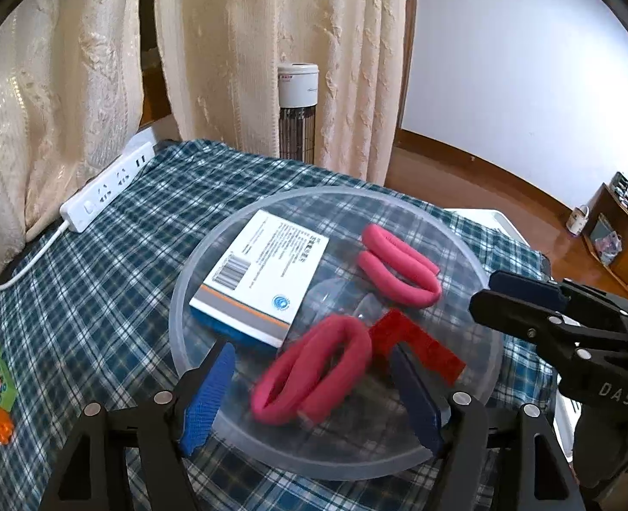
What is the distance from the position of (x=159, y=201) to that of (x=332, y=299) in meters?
0.25

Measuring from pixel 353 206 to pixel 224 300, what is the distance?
0.548 ft

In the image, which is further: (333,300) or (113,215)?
(113,215)

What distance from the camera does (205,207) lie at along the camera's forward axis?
27.7cm

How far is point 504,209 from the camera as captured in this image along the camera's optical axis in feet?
5.61

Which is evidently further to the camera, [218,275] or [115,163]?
[115,163]

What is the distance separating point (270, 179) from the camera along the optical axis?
0.31m

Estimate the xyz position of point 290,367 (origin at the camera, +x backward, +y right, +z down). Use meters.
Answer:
(-0.138, -0.013, 0.062)

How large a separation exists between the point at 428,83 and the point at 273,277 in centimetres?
253.1

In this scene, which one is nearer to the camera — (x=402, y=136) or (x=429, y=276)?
(x=429, y=276)

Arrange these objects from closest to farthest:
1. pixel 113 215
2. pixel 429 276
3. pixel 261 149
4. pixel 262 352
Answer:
pixel 262 352 < pixel 429 276 < pixel 113 215 < pixel 261 149

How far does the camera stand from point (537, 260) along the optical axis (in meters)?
0.22

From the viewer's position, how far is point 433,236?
0.714 ft

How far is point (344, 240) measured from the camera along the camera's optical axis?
0.787 ft

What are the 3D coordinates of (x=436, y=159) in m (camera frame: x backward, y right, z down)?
(-2.170, 1.139, -0.907)

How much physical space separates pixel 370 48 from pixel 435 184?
1.27 metres

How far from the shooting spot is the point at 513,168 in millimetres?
1868

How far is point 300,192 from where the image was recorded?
23.5cm

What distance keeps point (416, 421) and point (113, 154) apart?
16.97 inches

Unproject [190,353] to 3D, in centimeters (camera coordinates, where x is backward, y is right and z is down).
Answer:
(-13.0, -6.9, 5.4)

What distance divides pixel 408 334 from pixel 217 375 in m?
0.11

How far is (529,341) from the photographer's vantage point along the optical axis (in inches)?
3.57

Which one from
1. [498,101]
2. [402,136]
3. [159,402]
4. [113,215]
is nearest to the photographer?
[159,402]
